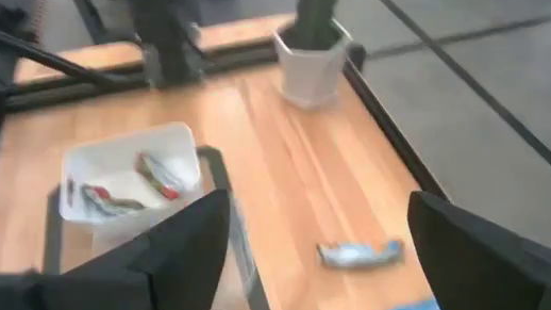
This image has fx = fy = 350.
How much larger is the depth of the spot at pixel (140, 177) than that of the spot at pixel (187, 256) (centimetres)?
52.6 centimetres
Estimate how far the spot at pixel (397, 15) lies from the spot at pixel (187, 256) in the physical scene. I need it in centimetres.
307.4 centimetres
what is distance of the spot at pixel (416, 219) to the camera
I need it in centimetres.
9.8 centimetres
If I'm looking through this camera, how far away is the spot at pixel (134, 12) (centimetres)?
64.5 centimetres
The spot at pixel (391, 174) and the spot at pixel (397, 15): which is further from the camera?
The spot at pixel (397, 15)
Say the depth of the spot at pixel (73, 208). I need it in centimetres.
50.6 centimetres
